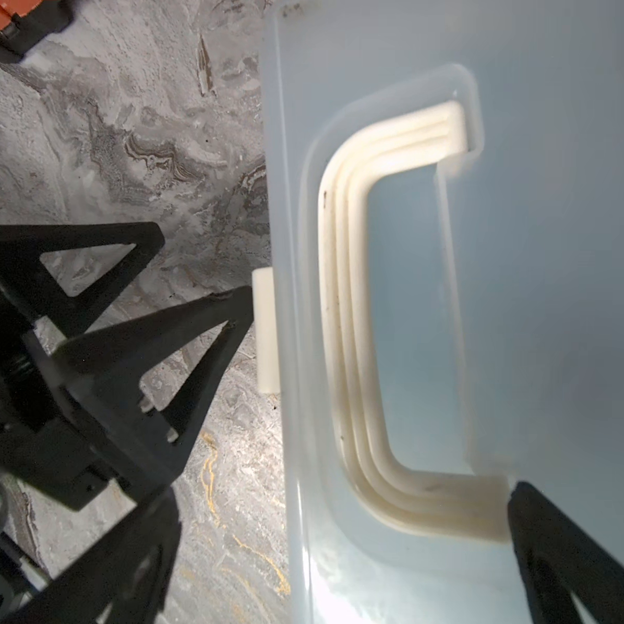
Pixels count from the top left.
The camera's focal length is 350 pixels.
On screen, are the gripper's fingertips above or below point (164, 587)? Above.
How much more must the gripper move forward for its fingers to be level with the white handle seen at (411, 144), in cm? 6.0 cm.
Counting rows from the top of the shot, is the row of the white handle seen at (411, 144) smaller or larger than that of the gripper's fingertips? Smaller.
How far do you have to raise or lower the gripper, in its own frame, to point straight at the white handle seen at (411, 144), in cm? Up 8.1 cm.
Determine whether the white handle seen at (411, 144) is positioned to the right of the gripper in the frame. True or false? True.
